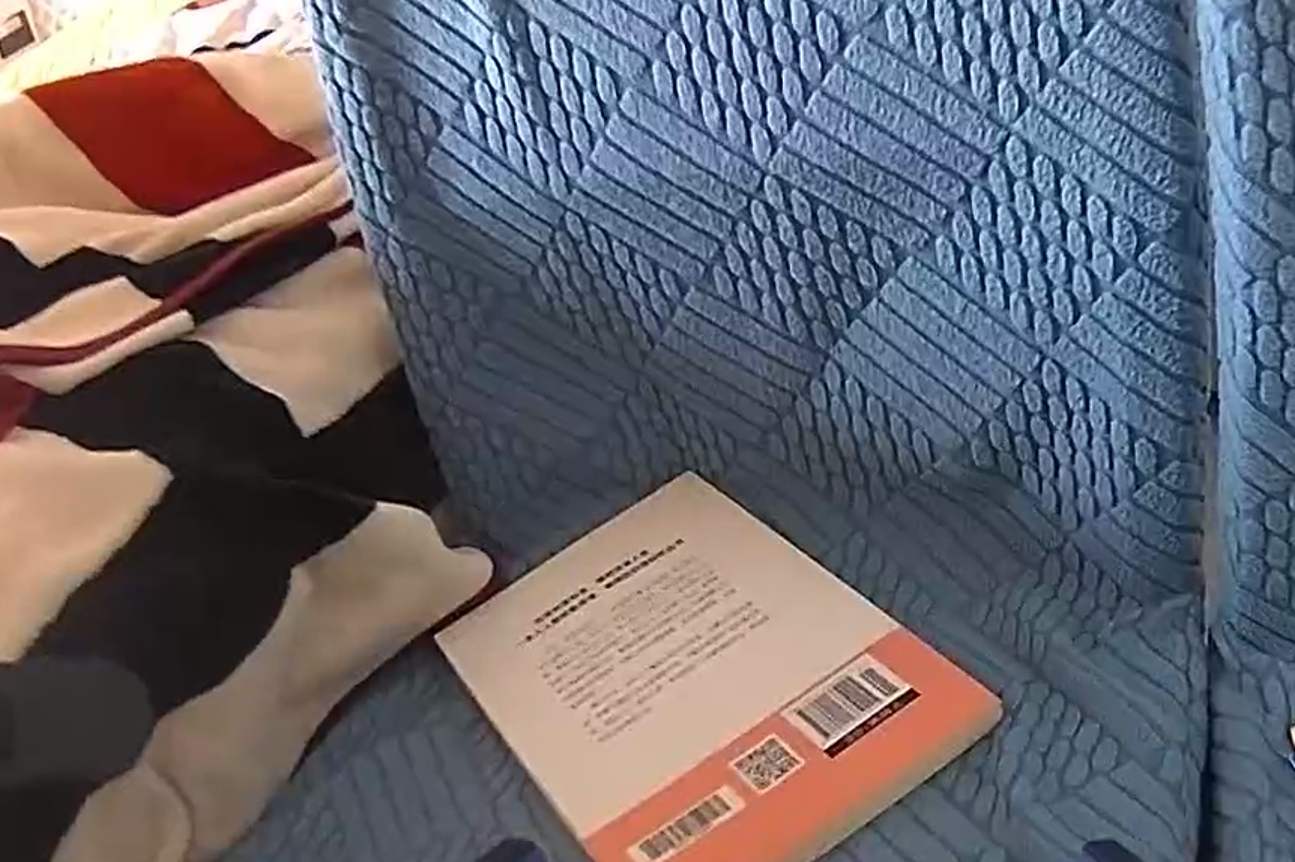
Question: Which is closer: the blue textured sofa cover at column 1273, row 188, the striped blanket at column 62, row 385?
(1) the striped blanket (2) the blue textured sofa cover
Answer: (2)

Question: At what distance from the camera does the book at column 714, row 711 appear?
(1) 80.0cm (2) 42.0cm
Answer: (2)

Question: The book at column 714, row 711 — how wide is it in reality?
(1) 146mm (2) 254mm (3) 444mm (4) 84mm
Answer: (1)

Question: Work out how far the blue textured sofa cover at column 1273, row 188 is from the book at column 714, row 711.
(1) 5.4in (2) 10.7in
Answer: (2)

